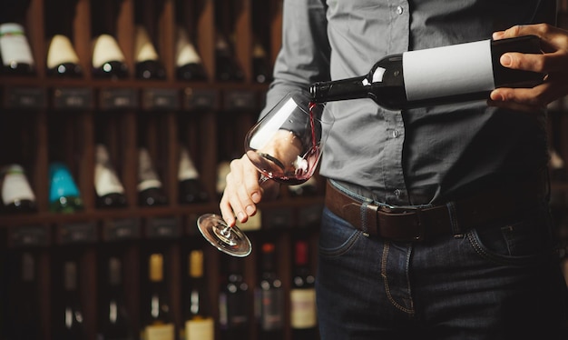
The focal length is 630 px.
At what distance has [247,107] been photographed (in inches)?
88.9

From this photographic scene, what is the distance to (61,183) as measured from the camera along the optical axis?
2090mm

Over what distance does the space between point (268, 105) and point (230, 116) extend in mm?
1421

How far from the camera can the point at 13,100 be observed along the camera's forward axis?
1.90 m

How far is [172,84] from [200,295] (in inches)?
31.4

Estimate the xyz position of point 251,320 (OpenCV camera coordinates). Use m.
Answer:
(-0.12, 0.55, 2.32)

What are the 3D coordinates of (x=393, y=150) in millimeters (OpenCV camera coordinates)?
(162, -29, 932)

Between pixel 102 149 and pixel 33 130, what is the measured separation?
0.80 ft

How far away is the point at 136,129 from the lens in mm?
2193

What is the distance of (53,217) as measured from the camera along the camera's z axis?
6.52 feet

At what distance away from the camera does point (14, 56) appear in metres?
1.95

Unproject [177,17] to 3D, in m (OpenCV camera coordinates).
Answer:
(-0.42, -0.59, 2.44)

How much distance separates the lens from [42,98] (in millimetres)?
1942

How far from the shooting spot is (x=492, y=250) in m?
0.86

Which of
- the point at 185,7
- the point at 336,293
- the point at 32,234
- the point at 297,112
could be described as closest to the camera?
the point at 297,112

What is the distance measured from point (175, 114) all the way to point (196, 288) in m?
0.66

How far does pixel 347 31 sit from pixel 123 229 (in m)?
1.31

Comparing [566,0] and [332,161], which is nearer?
[332,161]

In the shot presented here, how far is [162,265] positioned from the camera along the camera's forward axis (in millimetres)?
2270

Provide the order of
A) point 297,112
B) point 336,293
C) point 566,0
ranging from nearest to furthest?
point 297,112
point 336,293
point 566,0

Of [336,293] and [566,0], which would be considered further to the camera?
[566,0]

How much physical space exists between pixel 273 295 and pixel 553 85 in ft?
5.67
